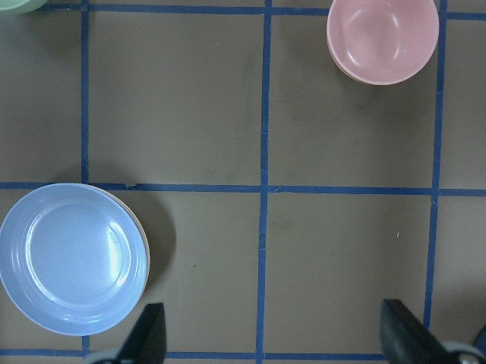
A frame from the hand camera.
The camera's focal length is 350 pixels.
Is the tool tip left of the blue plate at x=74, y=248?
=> no
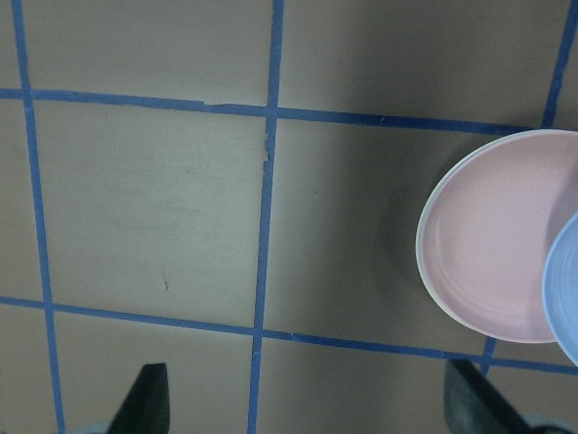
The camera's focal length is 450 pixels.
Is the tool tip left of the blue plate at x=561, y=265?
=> yes
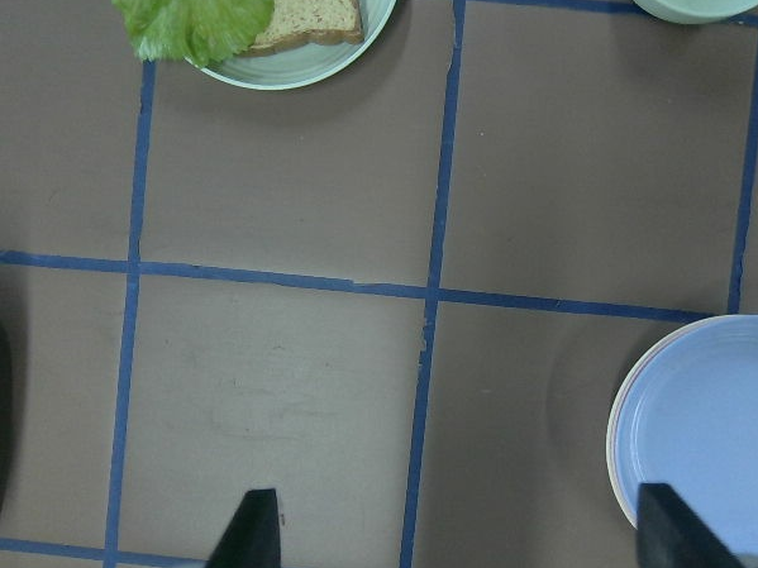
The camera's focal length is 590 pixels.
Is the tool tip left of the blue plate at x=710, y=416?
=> yes
